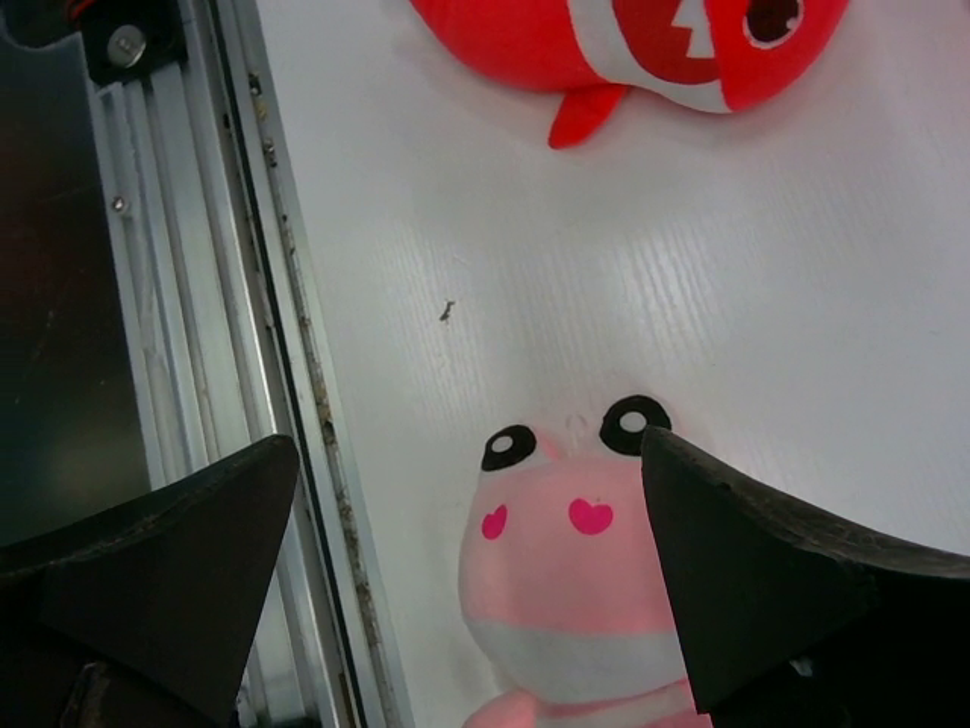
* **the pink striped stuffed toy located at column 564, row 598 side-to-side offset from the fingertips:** right by 3.3cm
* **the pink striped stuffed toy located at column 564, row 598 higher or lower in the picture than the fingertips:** lower
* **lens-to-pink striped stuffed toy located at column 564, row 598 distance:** 21.3cm
